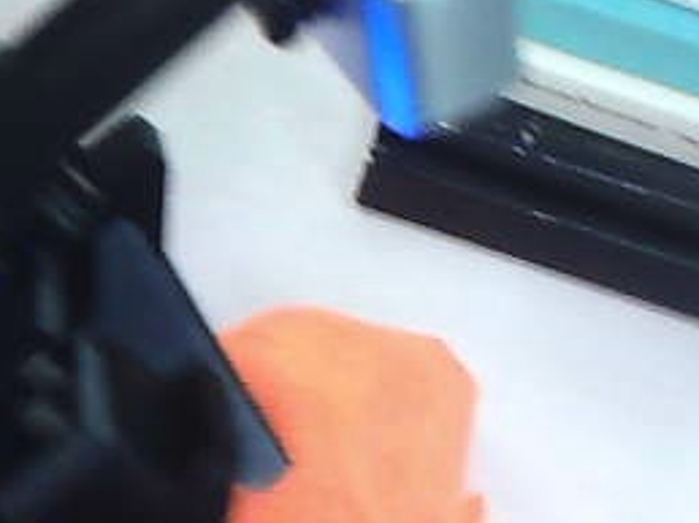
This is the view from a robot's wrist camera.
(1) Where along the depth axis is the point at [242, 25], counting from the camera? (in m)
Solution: Somewhere near 0.561 m.
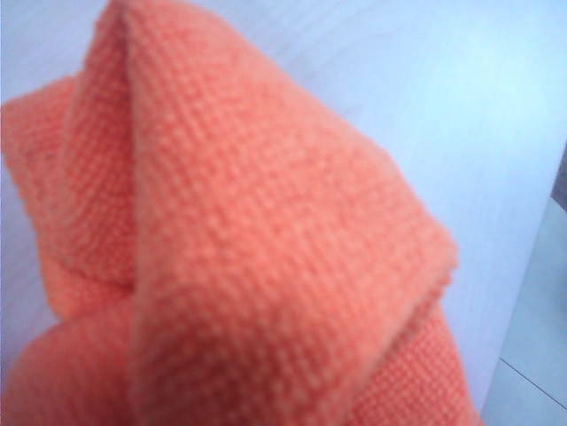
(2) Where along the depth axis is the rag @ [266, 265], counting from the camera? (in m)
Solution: Somewhere near 0.062 m.
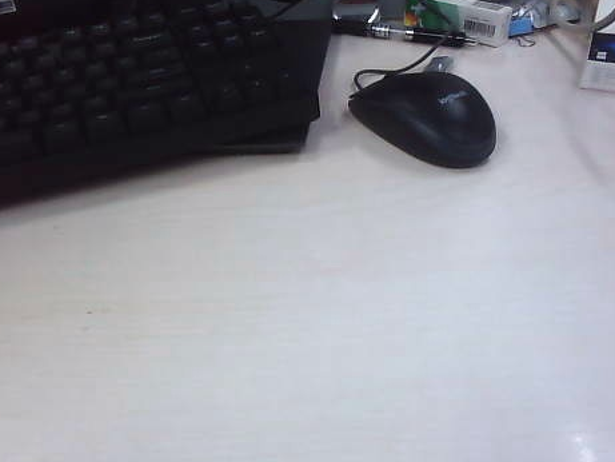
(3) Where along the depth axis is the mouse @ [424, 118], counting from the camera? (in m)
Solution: Somewhere near 0.362 m.
